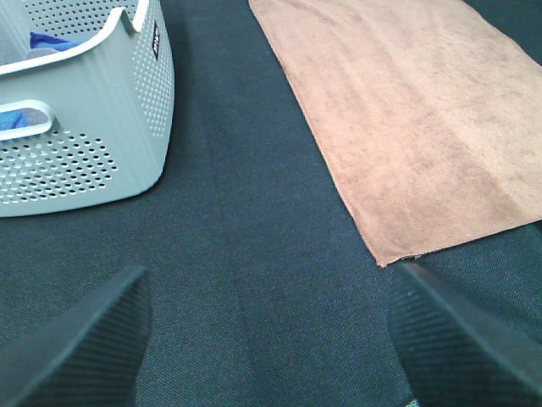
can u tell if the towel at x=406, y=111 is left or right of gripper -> right
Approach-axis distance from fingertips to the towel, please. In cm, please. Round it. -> roughly 41 centimeters
